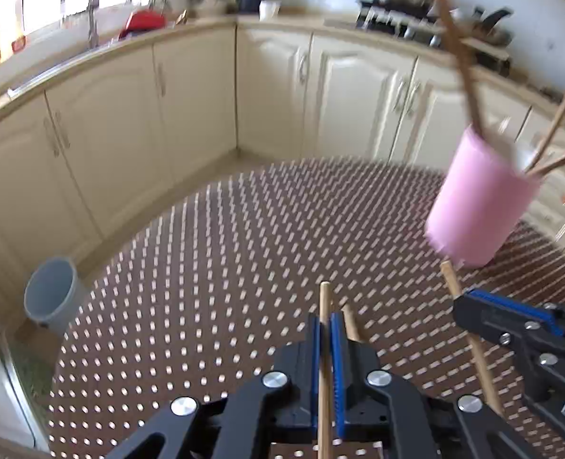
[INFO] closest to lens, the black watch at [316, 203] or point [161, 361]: black watch not visible
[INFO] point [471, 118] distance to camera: 7in
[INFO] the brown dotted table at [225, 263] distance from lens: 9in
